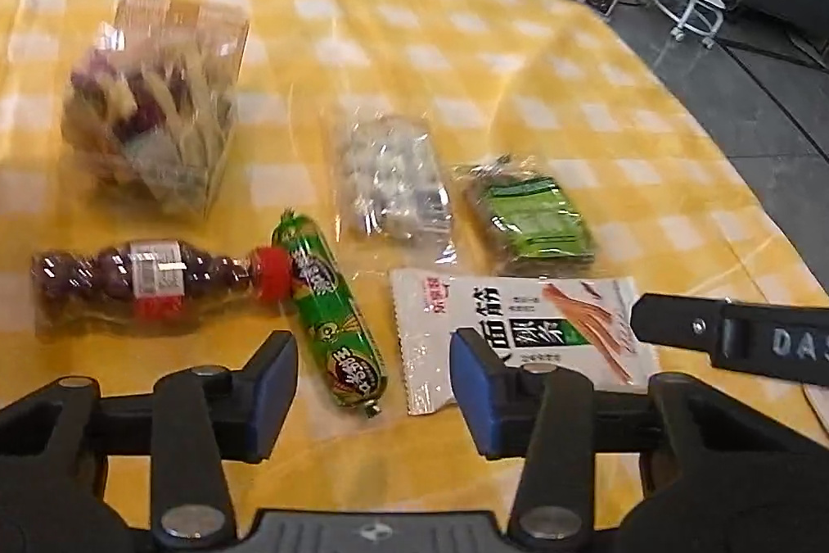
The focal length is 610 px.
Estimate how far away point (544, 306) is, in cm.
26.6
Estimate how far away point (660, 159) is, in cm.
41.7
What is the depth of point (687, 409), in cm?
8.1
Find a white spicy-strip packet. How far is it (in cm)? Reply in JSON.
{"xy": [526, 331], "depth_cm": 25.6}
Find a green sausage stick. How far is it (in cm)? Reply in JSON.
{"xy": [334, 319], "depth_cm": 22.4}
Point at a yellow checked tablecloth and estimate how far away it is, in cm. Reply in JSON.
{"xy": [534, 44], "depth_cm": 47.0}
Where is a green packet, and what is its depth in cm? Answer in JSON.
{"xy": [530, 215], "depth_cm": 29.6}
